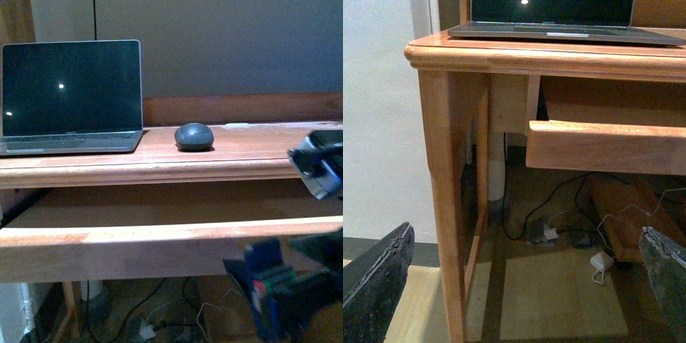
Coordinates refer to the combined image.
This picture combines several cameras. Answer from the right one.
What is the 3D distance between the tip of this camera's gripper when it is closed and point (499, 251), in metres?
1.054

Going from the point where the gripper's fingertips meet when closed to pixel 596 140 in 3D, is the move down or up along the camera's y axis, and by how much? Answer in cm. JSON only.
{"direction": "up", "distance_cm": 5.3}

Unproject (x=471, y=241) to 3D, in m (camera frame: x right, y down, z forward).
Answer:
(-0.160, 0.264, 1.060)

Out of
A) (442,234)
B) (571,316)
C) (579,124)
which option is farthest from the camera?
(571,316)

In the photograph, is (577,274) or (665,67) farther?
(577,274)

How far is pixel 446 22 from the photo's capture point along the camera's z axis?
0.576 meters

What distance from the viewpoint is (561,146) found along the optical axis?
28.1 centimetres

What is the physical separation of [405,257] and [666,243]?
0.082 m

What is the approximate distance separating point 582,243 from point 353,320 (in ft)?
3.869

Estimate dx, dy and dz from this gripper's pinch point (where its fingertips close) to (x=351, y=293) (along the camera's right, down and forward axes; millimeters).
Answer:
(-42, 6, -37)

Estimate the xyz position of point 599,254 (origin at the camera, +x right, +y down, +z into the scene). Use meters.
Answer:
(0.322, 0.317, 1.093)

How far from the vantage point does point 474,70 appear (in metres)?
0.291

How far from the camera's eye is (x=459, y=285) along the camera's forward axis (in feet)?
1.747

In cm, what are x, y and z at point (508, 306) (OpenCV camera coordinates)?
(-2.0, 43.6, 90.9)

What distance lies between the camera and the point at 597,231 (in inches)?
48.56

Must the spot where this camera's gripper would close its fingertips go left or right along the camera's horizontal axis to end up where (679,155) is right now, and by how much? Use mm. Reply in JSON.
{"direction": "right", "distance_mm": 156}

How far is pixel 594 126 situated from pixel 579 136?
1.7cm

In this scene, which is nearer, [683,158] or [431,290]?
[683,158]

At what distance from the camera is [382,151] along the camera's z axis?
704 millimetres

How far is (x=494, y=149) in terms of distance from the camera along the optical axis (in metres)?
1.014

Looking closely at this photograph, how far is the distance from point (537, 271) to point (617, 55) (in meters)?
0.898

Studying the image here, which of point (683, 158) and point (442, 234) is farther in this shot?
point (442, 234)

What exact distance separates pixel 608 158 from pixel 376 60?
21.49 inches

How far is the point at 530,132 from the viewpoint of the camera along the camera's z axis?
0.277m

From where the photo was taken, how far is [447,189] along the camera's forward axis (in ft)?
1.334

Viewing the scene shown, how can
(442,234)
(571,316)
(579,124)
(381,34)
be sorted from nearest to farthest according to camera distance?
(579,124) → (442,234) → (381,34) → (571,316)

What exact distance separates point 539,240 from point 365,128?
30.57 inches
